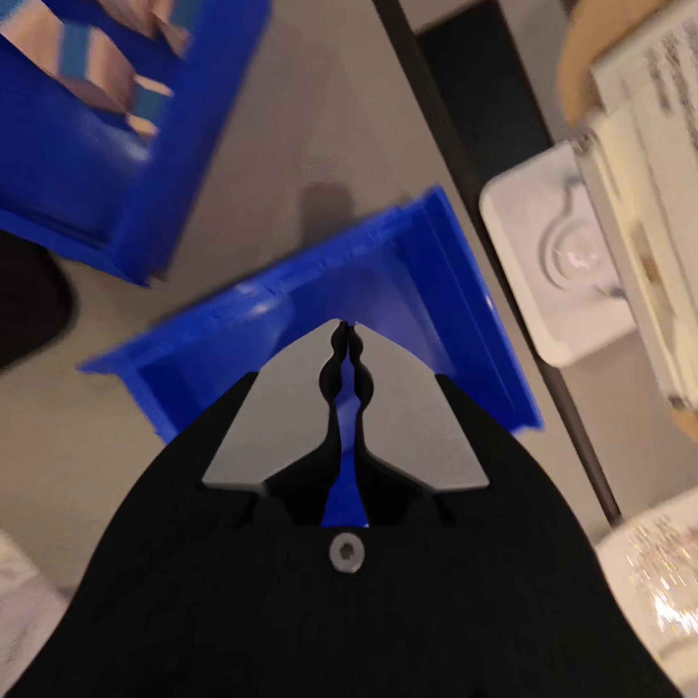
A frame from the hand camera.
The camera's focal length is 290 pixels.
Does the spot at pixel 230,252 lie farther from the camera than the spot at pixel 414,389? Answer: yes
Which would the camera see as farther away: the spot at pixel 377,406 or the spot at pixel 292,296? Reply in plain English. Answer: Looking at the spot at pixel 377,406 and the spot at pixel 292,296, the one further back is the spot at pixel 292,296.
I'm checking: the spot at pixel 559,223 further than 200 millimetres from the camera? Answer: yes
